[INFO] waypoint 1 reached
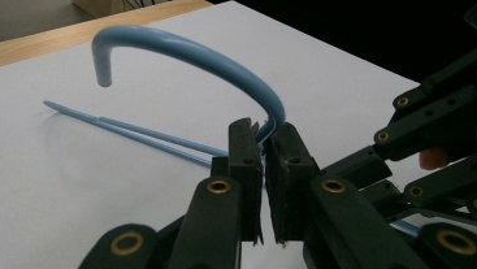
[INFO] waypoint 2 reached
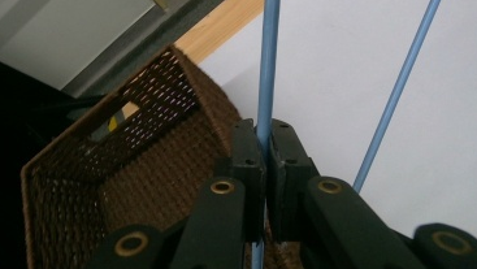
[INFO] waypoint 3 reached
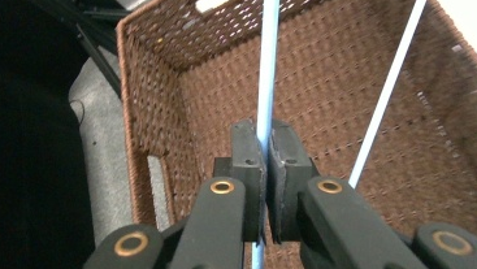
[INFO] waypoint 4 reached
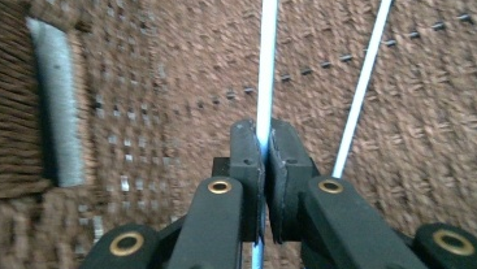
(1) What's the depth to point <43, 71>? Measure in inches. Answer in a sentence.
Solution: Its depth is about 5.0 in.
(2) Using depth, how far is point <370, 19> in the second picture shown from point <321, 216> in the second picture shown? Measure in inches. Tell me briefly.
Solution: Around 14.0 in, point to point.
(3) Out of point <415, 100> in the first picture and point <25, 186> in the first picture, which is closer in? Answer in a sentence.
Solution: Point <415, 100> in the first picture is closer to the camera.
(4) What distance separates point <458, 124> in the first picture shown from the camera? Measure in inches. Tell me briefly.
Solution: Depth: 5.4 in.
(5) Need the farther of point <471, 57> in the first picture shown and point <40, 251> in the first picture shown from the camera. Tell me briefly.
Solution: Looks like point <40, 251> in the first picture shown.
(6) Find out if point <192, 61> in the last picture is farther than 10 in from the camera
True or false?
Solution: False.
